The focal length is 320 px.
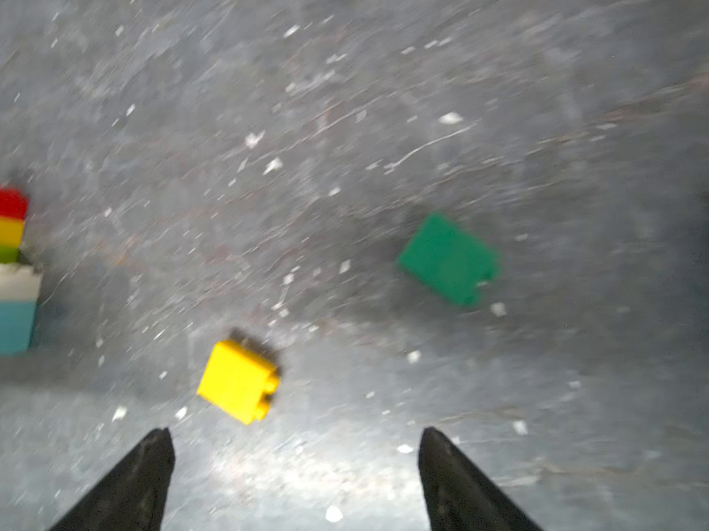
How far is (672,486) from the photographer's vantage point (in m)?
0.177

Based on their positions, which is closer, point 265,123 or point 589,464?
point 589,464

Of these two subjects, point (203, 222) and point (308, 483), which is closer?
point (308, 483)

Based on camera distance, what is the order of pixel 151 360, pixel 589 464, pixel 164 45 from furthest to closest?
pixel 164 45
pixel 151 360
pixel 589 464

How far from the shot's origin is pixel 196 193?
212mm

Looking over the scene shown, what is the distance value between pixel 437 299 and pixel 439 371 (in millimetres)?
37

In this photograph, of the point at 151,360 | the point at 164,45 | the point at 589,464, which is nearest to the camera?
the point at 589,464

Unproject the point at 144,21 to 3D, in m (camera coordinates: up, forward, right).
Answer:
(0.185, 0.229, -0.169)

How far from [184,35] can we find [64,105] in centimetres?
12.2

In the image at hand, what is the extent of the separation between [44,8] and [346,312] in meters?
0.372

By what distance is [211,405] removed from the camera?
0.198m

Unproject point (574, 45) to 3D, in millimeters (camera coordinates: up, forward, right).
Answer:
(114, 199, 119)

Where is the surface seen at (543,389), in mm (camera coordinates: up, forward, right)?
(-60, 184, 95)

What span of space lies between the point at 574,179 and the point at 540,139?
0.087ft

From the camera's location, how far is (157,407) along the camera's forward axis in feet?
0.660

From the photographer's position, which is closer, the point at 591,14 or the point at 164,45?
the point at 591,14

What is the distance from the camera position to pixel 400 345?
19.2cm

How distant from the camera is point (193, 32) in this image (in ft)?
0.735

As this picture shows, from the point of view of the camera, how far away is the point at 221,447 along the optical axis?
195 mm

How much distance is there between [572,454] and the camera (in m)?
0.181

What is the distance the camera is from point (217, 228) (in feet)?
0.685

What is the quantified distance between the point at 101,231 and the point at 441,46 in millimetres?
267

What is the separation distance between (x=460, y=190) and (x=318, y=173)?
0.085 metres
